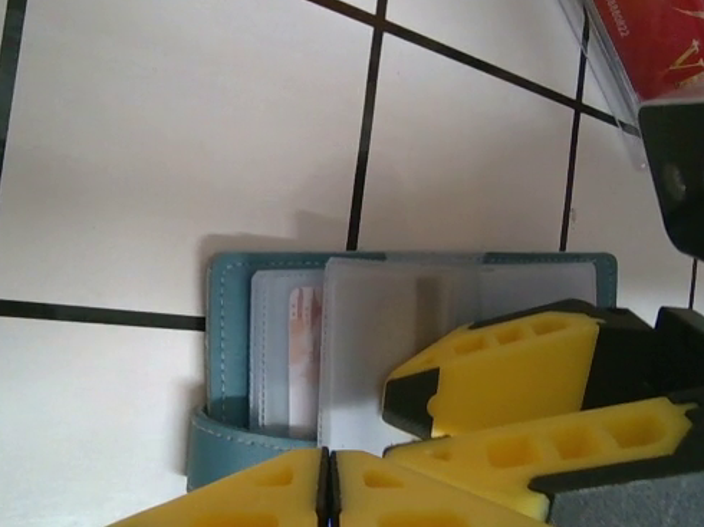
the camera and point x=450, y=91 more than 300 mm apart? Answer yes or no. no
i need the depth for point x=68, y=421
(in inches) Approximately 5.4 in.
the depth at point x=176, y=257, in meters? Around 0.150 m.
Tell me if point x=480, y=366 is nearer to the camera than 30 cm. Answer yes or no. yes
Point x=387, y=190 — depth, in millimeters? Point x=387, y=190 sits about 187 mm away.
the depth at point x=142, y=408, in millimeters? Close to 146 mm.
